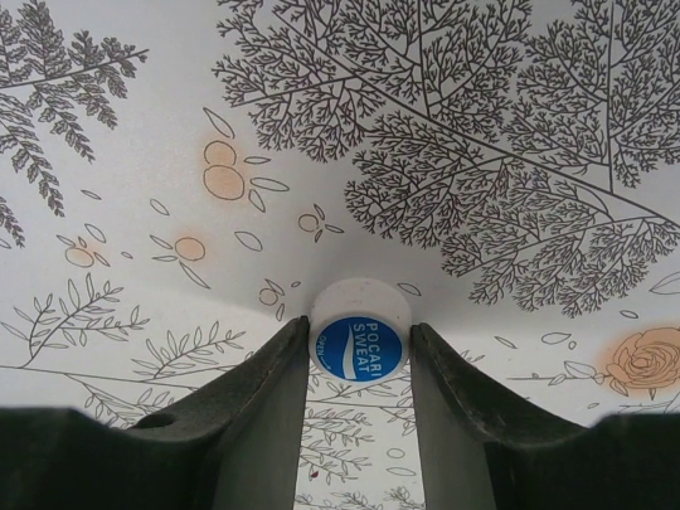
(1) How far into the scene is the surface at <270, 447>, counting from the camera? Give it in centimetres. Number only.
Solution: 8.7
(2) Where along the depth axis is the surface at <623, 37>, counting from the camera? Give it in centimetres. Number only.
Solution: 10.7
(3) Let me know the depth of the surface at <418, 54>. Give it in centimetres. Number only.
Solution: 11.2
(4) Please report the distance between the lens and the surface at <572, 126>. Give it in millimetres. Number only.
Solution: 117
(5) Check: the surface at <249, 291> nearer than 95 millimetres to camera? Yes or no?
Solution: no
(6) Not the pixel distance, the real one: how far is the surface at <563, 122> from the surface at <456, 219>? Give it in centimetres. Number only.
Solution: 3.5
